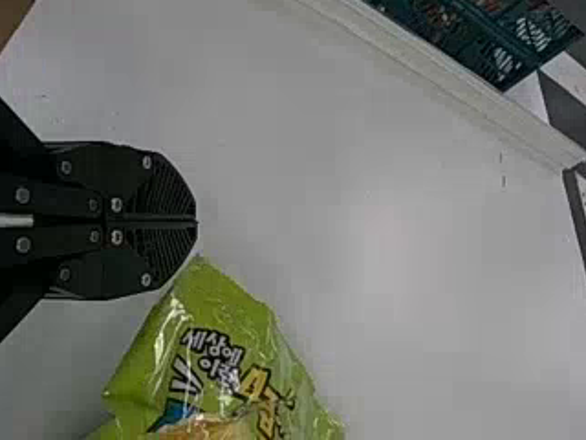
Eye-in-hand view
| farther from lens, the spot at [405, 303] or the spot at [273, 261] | the spot at [405, 303] |
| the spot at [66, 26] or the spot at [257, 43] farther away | the spot at [257, 43] |
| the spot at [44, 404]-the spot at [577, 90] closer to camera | the spot at [44, 404] |
